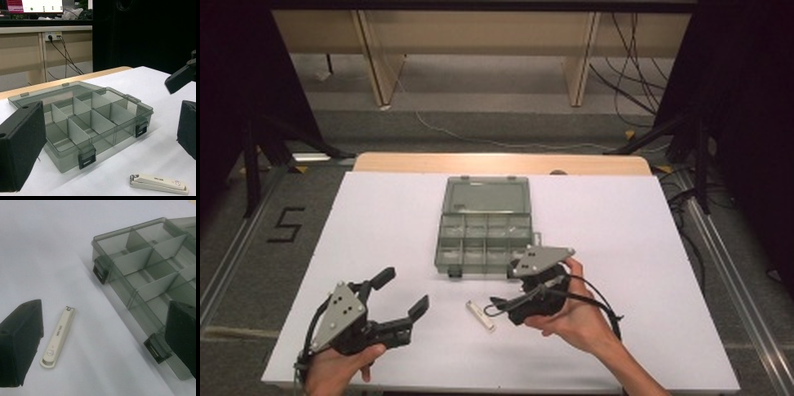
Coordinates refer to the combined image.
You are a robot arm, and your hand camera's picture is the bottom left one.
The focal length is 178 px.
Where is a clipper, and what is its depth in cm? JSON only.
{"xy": [58, 336], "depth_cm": 18.7}
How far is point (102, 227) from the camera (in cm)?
31.8
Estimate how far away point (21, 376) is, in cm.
7.2
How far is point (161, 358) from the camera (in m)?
0.178
